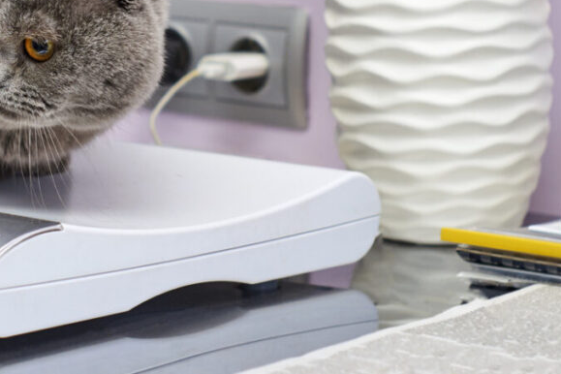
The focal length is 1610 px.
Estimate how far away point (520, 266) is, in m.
0.854
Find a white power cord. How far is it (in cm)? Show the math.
Pixel: (214, 73)
Opposite edges: (149, 114), (264, 53)
Span in pixels = √((264 − 149)² + (114 − 53)²) = 130 px
Real span ≈ 9.1 cm
Depth = focal length × real span / span in pixels = 1610 × 9.1 / 130 = 112.7 cm
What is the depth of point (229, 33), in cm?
116.5
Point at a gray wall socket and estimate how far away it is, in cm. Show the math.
Pixel: (230, 36)
Opposite edges: (171, 17), (305, 95)
Span in pixels = √((305 − 171)² + (95 − 17)²) = 155 px
Real span ≈ 11.1 cm
Depth = focal length × real span / span in pixels = 1610 × 11.1 / 155 = 115.3 cm
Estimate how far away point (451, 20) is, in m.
0.936
